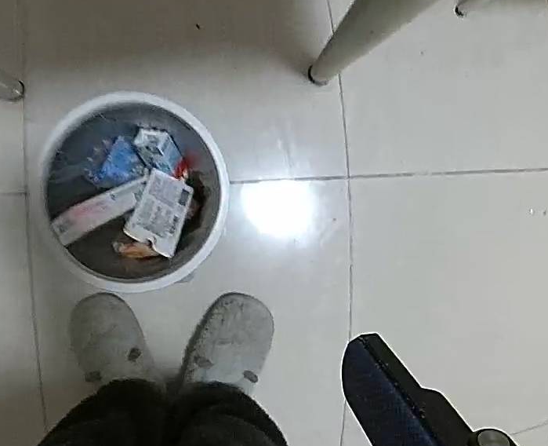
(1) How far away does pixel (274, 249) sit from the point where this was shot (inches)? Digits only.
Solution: 33.8
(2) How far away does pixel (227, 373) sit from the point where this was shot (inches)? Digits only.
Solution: 29.8
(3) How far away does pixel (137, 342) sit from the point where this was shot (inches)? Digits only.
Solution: 30.7
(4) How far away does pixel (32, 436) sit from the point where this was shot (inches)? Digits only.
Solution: 32.0
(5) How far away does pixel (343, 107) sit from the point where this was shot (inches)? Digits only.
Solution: 33.9
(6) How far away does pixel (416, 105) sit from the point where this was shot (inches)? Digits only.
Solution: 34.8
